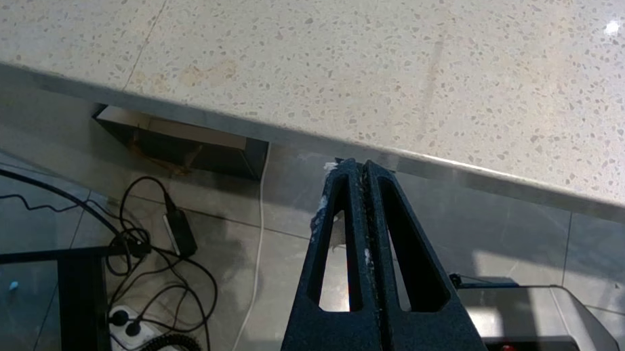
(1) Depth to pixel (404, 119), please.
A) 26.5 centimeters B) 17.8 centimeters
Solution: A
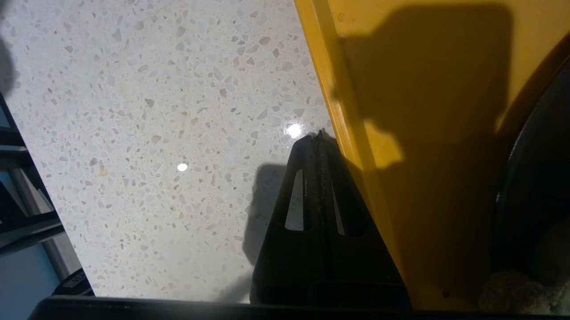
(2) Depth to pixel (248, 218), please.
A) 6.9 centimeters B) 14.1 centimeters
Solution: B
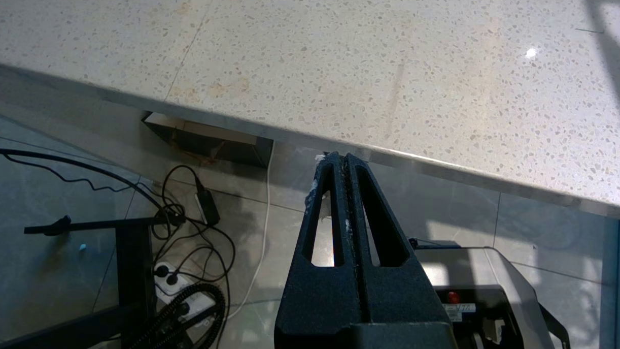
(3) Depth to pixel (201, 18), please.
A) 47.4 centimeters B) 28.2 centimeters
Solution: B
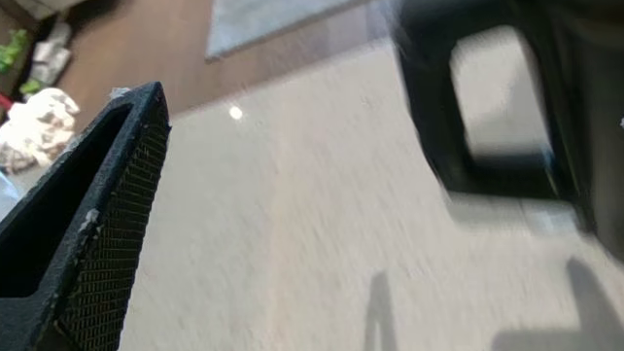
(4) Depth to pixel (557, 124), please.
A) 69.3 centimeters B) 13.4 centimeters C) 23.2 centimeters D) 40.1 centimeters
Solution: C
